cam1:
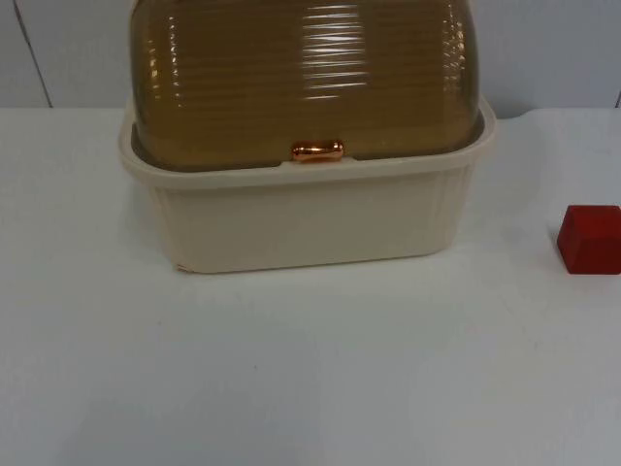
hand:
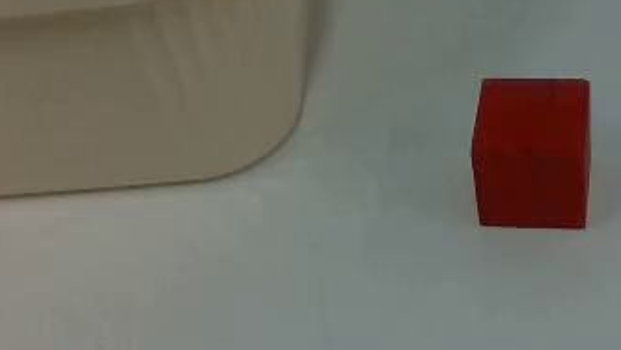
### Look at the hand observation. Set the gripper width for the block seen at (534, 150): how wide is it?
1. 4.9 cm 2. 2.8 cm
1.

